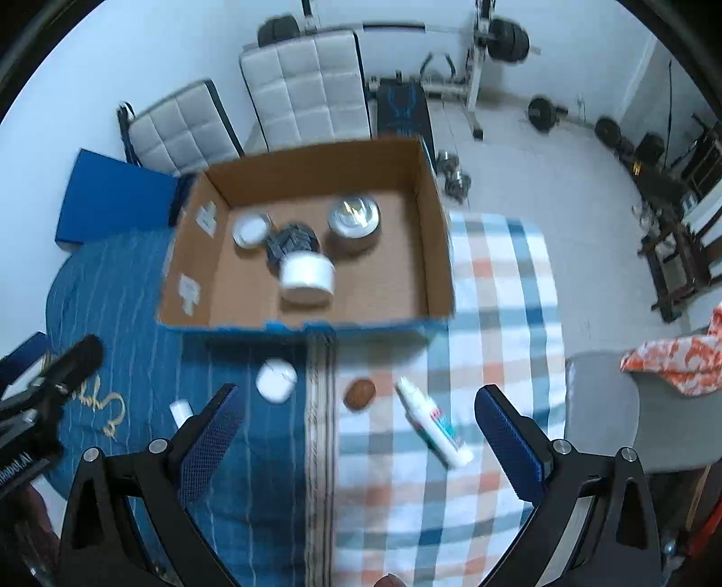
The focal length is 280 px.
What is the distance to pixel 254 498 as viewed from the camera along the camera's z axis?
28.1 cm

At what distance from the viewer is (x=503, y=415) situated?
80 mm

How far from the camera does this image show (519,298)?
1.086 ft

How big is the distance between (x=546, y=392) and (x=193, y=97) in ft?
3.47

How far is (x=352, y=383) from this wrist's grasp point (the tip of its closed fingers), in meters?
0.20

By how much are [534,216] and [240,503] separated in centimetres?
153.5

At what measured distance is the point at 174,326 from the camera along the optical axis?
0.942 feet

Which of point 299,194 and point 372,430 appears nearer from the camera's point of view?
point 372,430

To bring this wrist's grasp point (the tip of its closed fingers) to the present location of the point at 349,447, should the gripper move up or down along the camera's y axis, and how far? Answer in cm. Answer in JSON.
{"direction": "down", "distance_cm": 13.0}

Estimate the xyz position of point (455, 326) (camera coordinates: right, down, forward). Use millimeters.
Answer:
(118, 26, 329)

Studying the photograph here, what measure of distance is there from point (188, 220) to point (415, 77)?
6.052 ft

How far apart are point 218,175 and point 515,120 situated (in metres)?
1.99

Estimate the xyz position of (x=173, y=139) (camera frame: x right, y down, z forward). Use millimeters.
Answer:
(-604, -540, 634)

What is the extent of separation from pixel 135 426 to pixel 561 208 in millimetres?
1846

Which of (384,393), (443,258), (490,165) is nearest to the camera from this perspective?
(443,258)

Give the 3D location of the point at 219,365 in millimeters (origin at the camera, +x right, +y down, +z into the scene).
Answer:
(-192, 82, 340)

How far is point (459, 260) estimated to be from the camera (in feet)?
1.17

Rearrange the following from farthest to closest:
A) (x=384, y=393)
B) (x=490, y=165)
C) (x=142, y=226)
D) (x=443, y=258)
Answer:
(x=490, y=165) > (x=142, y=226) > (x=384, y=393) > (x=443, y=258)

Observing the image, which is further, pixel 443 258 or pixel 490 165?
pixel 490 165

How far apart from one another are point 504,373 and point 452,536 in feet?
0.74

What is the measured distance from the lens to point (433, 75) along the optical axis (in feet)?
4.33

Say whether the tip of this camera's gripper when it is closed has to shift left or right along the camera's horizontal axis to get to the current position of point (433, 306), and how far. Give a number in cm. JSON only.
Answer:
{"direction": "right", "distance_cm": 8.1}

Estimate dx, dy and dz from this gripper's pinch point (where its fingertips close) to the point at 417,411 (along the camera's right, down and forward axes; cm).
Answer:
(6.5, 8.5, 16.8)

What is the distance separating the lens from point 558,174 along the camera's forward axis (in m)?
1.23

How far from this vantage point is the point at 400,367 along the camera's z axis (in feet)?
1.05

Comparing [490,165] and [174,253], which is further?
[490,165]

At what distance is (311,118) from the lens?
2.579ft
